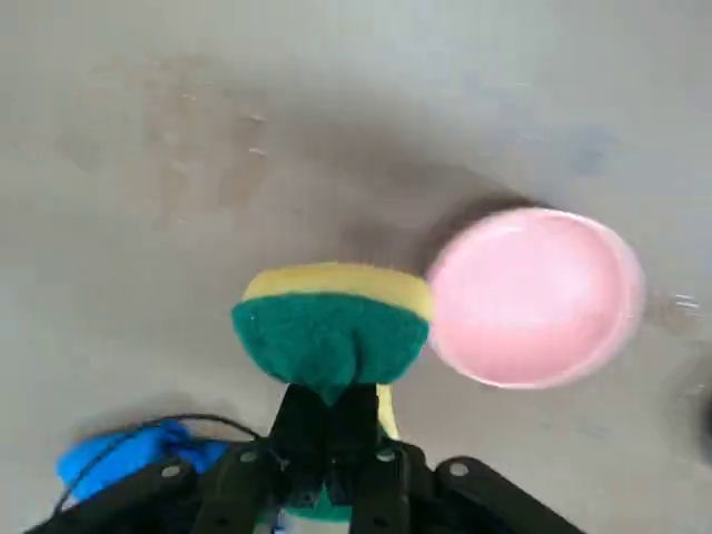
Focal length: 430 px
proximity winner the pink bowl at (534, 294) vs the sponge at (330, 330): sponge
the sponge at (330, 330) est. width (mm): 62
